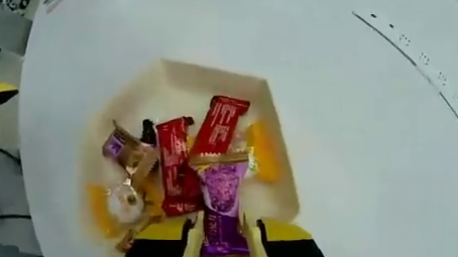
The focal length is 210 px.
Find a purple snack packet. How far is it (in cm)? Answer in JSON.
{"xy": [225, 248], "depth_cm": 12.2}
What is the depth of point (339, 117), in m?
0.194
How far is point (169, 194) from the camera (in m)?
0.171
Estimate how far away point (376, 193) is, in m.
0.160
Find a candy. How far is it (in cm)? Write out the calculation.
Location: (214, 137)
Endpoints: (203, 122), (232, 134)
Size in the image = sqrt((232 - 203)^2 + (134 - 122)^2) = 31 px
True size ≈ 2.7 cm
Depth = focal length * true size / size in the image = 210 * 2.7 / 31 = 18.3 cm
